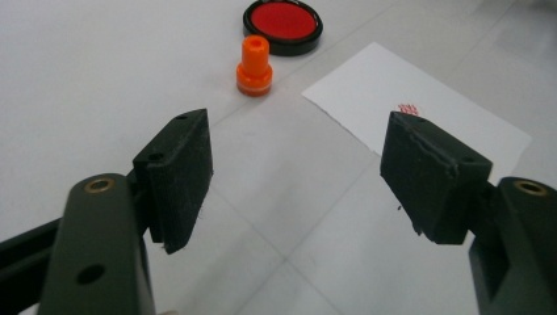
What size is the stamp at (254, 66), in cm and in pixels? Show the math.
Real size ≈ 4.1 cm
Opposite edges: (254, 34), (254, 96)
Apparent size = 96 - 34 = 62 px
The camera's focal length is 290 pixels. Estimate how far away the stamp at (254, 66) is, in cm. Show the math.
Distance = focal length · real size / apparent size = 290 · 4.1 / 62 = 19.2 cm
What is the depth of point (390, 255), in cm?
15.4
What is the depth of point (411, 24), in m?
0.285
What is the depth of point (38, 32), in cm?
21.5
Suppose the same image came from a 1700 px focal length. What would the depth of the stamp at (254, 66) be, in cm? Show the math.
Distance = focal length · real size / apparent size = 1700 · 4.1 / 62 = 112.4 cm
